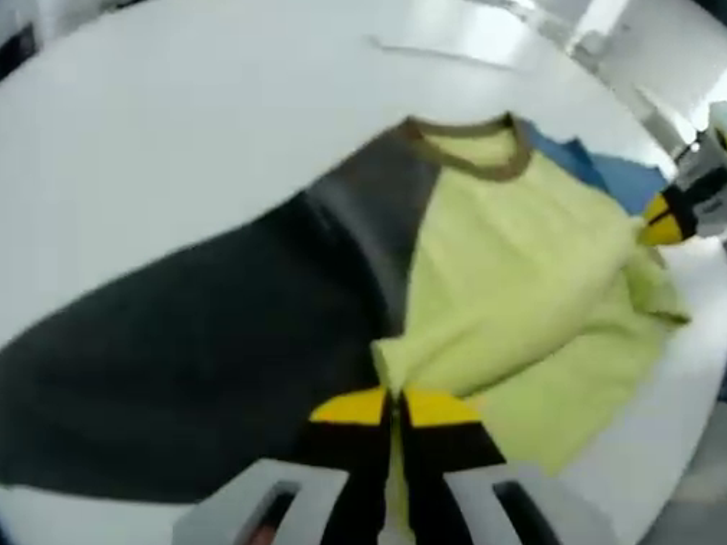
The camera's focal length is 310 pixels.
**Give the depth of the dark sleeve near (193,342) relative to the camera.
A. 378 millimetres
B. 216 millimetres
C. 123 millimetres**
C

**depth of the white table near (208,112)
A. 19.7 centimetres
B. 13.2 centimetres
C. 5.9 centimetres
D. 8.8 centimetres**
A

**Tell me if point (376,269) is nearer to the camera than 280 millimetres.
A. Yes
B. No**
A

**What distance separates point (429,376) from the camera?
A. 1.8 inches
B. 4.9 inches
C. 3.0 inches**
B

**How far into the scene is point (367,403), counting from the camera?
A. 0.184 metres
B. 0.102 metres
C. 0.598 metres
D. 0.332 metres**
B

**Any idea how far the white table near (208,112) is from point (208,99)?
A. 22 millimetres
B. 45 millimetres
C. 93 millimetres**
A

